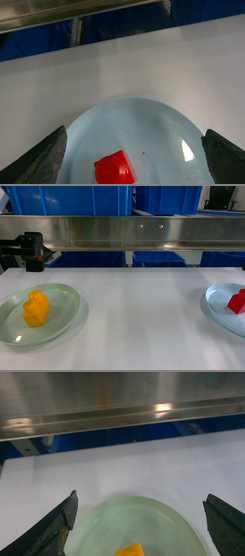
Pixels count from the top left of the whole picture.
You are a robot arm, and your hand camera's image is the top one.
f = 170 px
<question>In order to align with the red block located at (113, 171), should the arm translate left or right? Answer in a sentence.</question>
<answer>Relative to my fingers, the red block located at (113, 171) is on my left.</answer>
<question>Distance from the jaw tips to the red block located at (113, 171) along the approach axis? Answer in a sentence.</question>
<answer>In the gripper's forward direction, the gap from the tips to the red block located at (113, 171) measures 26 mm.</answer>
